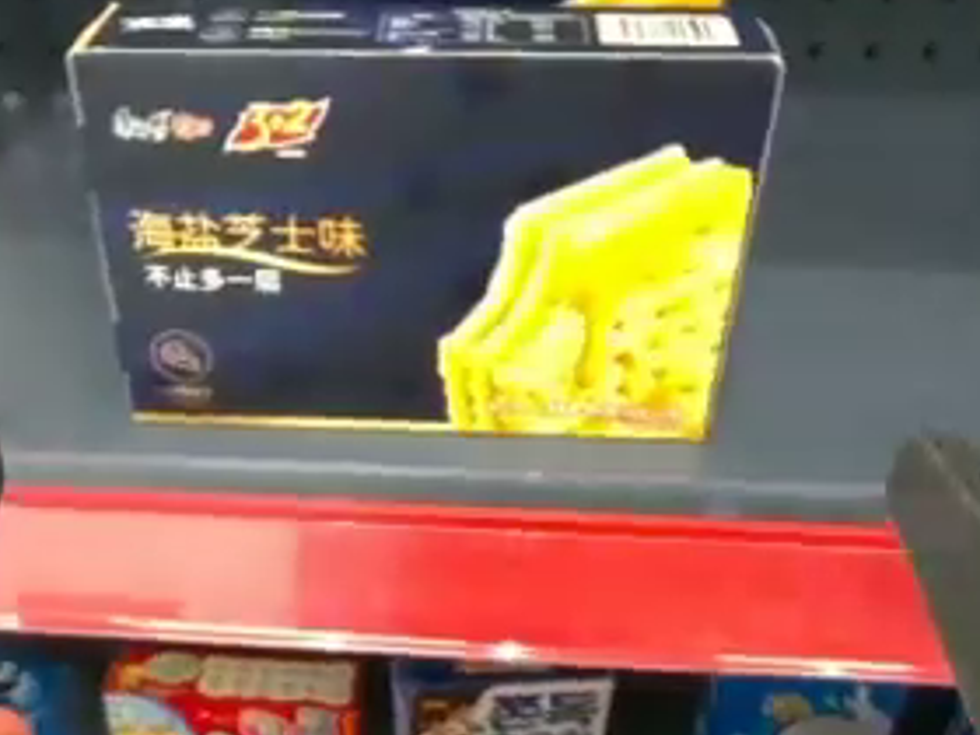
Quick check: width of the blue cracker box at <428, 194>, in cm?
About 10.5 cm, judging by the image.
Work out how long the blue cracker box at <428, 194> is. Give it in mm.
Maybe 156 mm.
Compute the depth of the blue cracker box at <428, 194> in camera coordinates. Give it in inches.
10.7 in.
